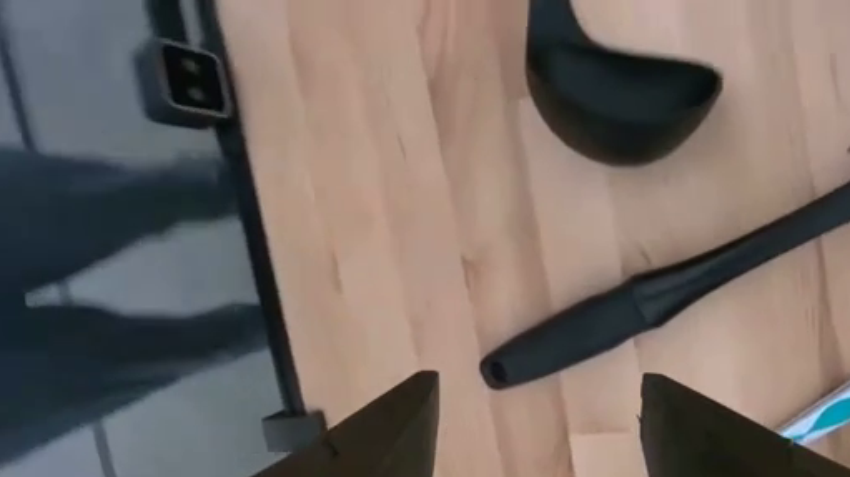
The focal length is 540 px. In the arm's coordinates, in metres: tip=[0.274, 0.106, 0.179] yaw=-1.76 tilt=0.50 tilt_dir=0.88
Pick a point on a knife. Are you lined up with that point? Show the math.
Knife: at (847, 403)
Spot straight below the gripper: (667, 303)
Error right in the image ~ 0.078 m
Error up in the image ~ -0.043 m
Image right, in the arm's axes = (cos(yaw), sin(yaw)) = (cos(-1.76), sin(-1.76)) = (-0.188, -0.982)
Image up, in the arm's axes = (-sin(yaw), cos(yaw)) = (0.982, -0.188)
Move = error right * image right + error up * image up = 0.078 * (-0.188, -0.982) + (-0.043) * (0.982, -0.188) = (-0.057, -0.069) m
New position = tip + move = (0.274, 0.106) + (-0.057, -0.069) = (0.217, 0.037) m
Distance to move = sqrt((-0.057)**2 + (-0.069)**2) = 0.089 m
Lined up (within 0.02 m)? 0.089 >= 0.02, so no
